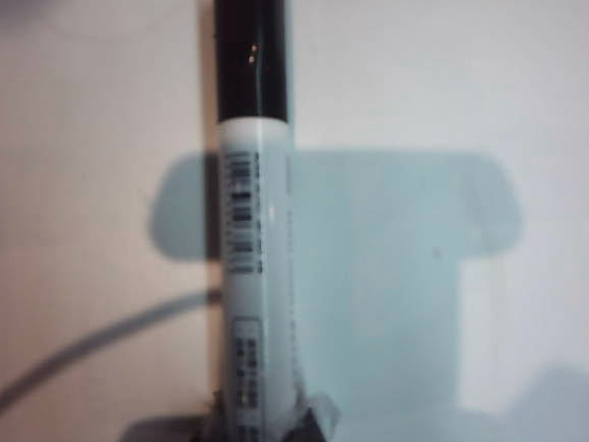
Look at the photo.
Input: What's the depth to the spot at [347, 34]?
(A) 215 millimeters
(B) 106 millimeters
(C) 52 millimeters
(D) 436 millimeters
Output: B
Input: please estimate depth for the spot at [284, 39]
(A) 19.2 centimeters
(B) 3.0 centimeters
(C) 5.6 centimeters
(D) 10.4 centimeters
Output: D
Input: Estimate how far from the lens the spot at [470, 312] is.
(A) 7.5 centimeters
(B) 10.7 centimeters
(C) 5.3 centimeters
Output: B
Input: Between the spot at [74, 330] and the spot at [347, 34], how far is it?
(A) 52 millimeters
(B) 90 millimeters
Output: B
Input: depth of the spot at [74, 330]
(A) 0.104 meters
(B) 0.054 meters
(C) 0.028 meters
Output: A
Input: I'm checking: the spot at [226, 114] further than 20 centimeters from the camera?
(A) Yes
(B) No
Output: B
